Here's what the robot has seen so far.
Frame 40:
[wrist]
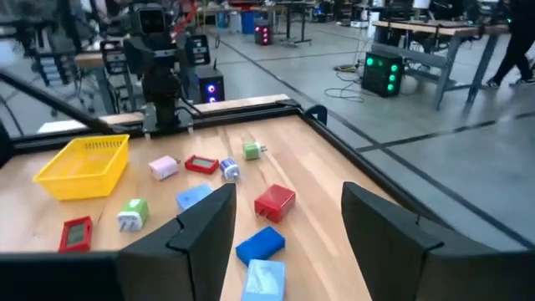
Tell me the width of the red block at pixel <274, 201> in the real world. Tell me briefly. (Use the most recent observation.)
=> Maybe 6.2 centimetres.
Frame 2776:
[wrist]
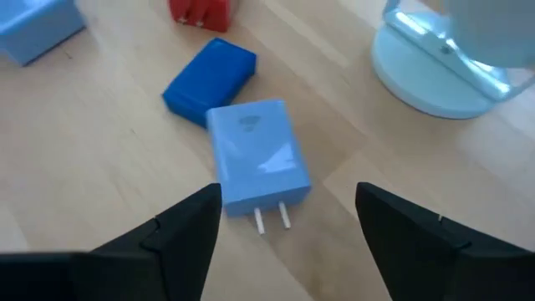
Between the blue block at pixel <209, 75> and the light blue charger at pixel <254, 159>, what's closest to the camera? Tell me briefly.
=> The light blue charger is closest.
